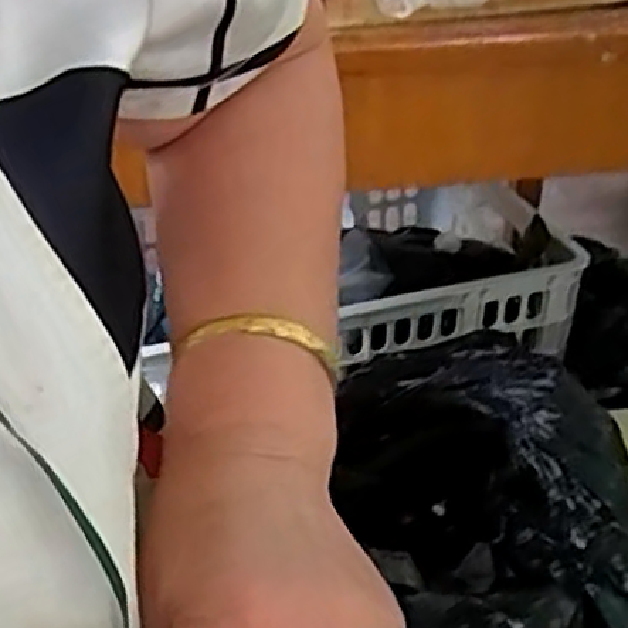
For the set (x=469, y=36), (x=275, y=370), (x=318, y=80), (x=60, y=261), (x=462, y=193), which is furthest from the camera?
(x=462, y=193)

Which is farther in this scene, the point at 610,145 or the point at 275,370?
the point at 610,145

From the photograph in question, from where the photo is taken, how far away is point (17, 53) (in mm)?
212

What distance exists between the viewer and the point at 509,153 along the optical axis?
653 millimetres

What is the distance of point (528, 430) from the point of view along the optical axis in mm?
681

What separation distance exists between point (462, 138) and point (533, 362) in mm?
177

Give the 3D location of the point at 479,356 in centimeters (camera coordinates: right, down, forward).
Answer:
(13.4, 3.6, 76.3)

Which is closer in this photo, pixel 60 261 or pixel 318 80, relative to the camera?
pixel 60 261

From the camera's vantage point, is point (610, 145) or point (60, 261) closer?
point (60, 261)

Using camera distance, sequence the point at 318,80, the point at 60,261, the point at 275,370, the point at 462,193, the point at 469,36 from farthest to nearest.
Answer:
1. the point at 462,193
2. the point at 469,36
3. the point at 318,80
4. the point at 275,370
5. the point at 60,261

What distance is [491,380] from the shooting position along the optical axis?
72.0cm

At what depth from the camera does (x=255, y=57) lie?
356 mm

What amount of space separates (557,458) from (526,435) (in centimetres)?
3.0

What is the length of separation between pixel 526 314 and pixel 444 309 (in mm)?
94

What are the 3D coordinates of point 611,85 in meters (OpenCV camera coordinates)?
(0.199, -0.151, 0.651)

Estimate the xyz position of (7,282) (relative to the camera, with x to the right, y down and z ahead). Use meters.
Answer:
(-0.062, -0.006, 0.188)

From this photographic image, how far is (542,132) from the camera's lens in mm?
656

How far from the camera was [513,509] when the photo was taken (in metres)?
0.74

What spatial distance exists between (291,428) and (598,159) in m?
0.43

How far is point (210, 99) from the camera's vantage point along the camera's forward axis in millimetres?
353

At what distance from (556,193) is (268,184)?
1452mm

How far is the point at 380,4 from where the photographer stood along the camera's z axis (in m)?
0.62

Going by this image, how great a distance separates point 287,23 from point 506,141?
0.33 metres
